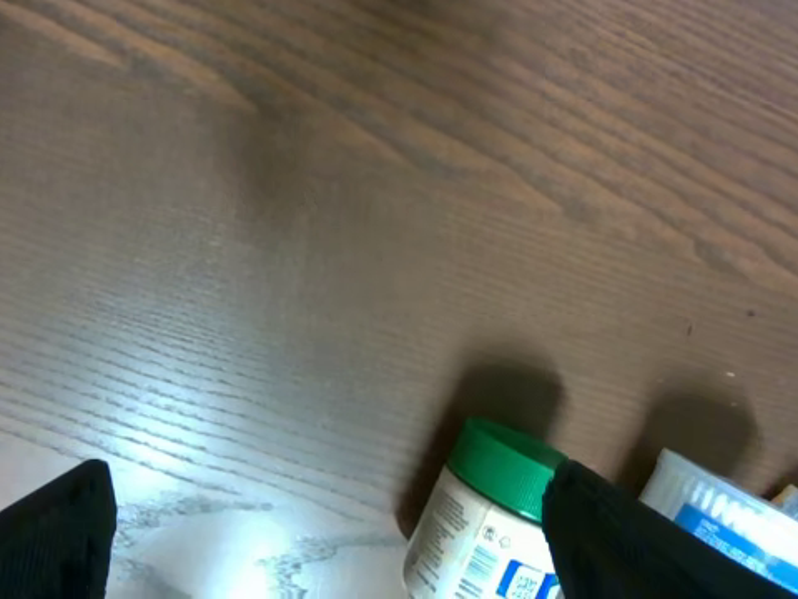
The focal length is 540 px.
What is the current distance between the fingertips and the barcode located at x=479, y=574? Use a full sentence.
Right now, the barcode located at x=479, y=574 is 6 inches from the gripper tips.
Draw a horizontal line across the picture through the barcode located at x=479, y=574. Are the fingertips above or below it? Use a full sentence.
In the picture, the fingertips are above the barcode located at x=479, y=574.
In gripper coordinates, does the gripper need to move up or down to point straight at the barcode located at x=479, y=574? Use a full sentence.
For pointing at the barcode located at x=479, y=574, the required vertical shift in the tool frame is down.
